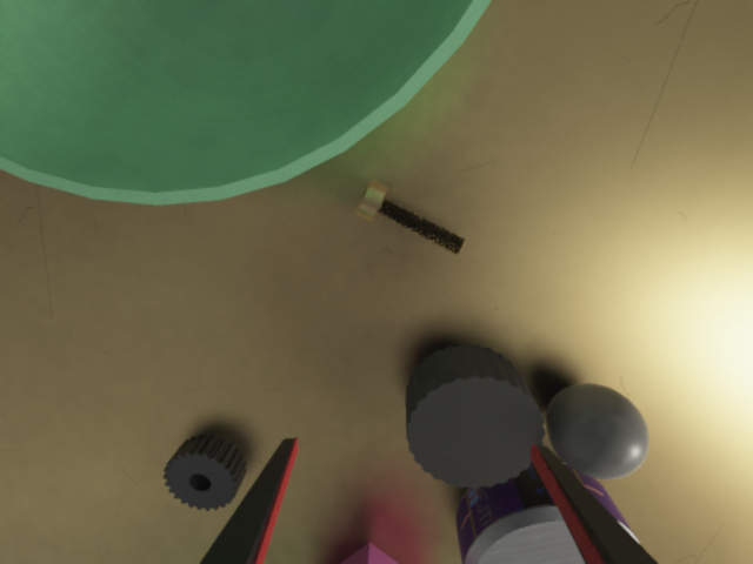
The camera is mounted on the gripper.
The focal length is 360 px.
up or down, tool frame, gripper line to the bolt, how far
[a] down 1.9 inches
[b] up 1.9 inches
[b]

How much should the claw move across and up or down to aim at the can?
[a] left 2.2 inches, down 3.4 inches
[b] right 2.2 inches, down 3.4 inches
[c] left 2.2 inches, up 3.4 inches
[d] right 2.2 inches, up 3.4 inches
[b]

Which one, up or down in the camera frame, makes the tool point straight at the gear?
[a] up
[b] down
[b]

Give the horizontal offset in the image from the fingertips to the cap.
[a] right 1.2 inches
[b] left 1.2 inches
[a]

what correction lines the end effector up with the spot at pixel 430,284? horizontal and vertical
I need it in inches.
Right 0.6 inches, up 0.7 inches

